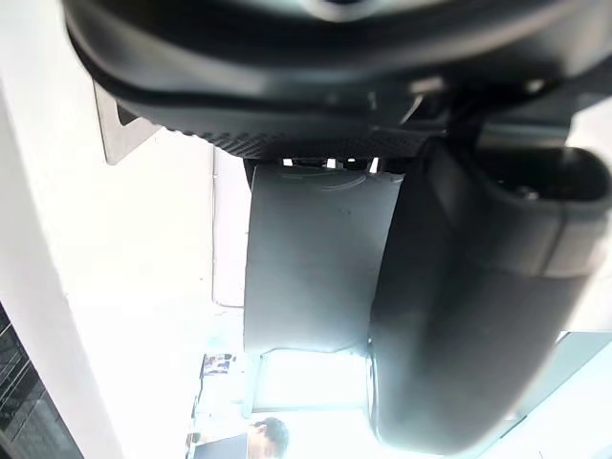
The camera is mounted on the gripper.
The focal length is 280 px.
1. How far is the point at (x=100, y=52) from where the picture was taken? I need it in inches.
1.8 inches
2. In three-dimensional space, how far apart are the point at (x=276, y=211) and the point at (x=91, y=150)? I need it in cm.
14.2 centimetres
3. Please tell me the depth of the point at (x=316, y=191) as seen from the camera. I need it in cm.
8.9 centimetres
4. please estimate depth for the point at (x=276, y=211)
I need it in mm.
85 millimetres
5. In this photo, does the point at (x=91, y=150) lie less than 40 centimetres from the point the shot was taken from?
Yes
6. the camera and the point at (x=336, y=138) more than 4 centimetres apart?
Yes
